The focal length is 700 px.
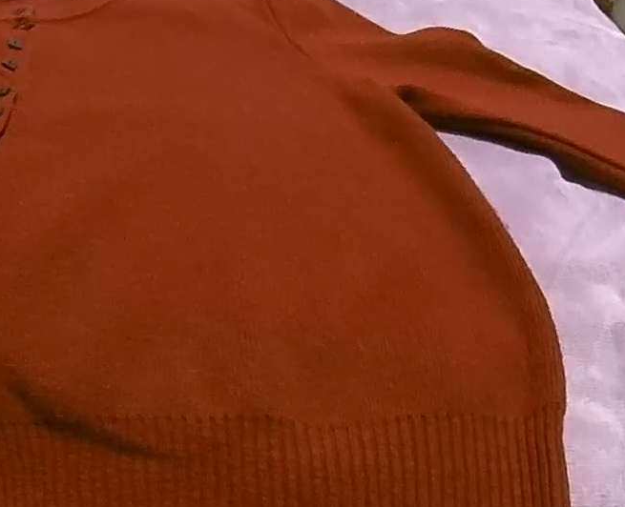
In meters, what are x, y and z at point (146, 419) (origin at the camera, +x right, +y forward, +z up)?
(-0.053, 0.218, -0.053)

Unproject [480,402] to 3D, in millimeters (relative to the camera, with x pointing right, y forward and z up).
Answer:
(60, 241, -50)

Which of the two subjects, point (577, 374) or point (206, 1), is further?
point (206, 1)

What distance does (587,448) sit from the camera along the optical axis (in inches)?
9.91

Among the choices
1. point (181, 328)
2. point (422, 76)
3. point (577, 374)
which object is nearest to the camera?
point (181, 328)

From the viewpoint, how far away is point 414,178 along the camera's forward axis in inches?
13.38

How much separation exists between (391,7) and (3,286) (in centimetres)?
43.5

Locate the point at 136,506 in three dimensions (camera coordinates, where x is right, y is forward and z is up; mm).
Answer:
(-53, 204, -78)

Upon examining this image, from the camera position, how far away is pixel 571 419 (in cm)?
26.0

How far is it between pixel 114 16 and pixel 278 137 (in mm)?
207

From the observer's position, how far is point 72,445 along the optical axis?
0.213 m

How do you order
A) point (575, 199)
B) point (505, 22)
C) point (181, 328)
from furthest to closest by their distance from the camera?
point (505, 22)
point (575, 199)
point (181, 328)

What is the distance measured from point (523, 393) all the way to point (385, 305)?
62mm

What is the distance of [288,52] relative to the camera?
45.3cm

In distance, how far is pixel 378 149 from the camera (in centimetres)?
36.2

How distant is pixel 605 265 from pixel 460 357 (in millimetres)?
128

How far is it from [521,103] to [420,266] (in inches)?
8.35

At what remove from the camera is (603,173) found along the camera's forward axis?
39.8 cm

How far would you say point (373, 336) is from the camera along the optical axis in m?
0.260

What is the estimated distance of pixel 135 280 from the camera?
26.3cm

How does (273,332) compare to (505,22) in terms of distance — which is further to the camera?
(505,22)

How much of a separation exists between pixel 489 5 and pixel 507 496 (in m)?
0.529

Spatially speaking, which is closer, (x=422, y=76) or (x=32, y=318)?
(x=32, y=318)
